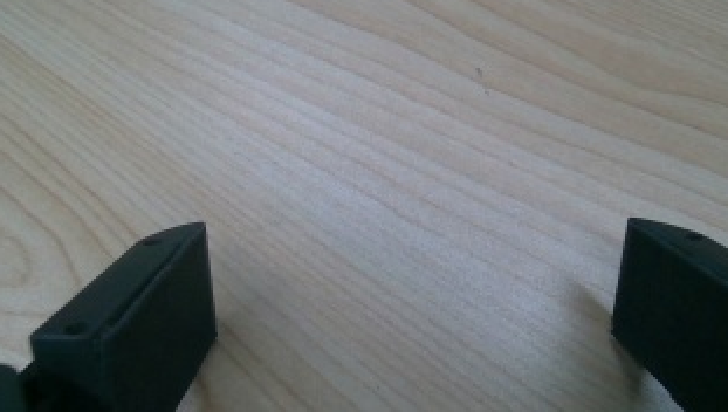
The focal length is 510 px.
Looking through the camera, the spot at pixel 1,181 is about 11.9 cm away.
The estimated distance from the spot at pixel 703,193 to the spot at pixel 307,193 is 9.1 cm.
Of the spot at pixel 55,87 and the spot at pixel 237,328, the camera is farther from the spot at pixel 55,87.
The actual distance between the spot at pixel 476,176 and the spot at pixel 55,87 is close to 11.1 cm.
